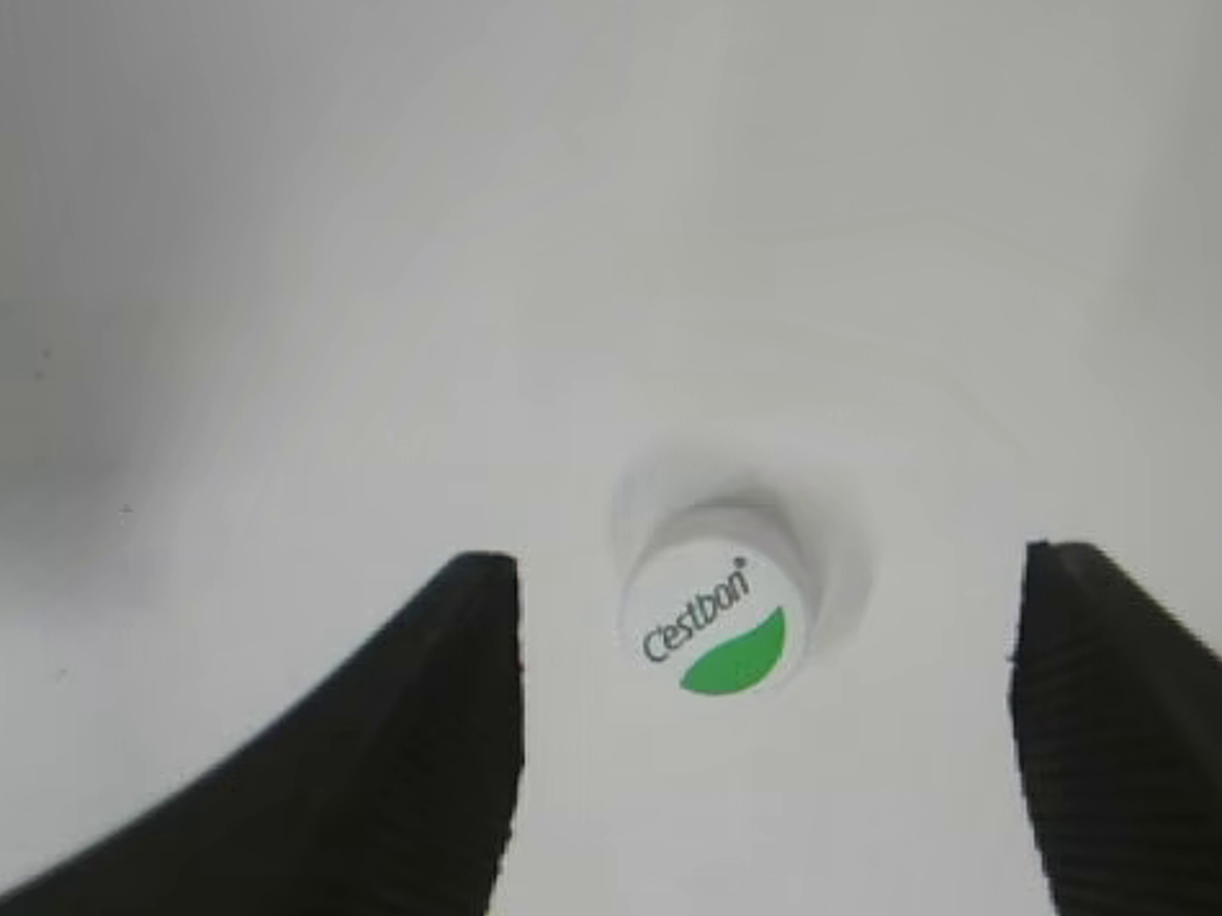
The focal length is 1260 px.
In the real world, how wide is the cap seen at <765, 657> in centimeters?
around 3.0 centimeters
Depth to the cap seen at <765, 657>, please. Report lengths in centimeters.
around 20.0 centimeters
